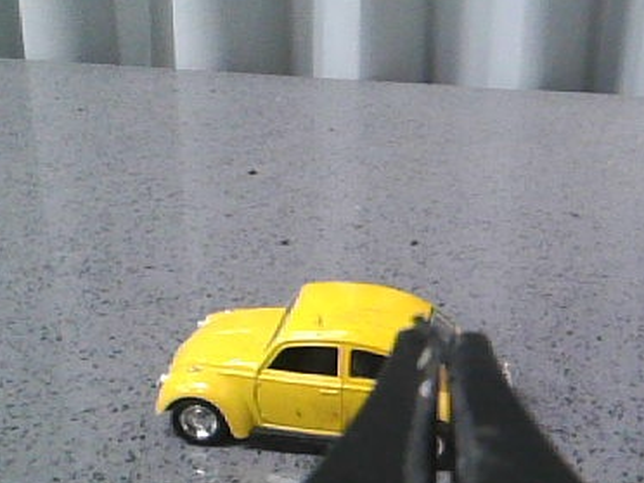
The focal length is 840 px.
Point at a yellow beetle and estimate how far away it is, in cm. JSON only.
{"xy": [293, 369], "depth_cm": 25.3}
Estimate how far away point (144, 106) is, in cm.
57.5
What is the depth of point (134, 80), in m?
0.633
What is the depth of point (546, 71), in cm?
66.6
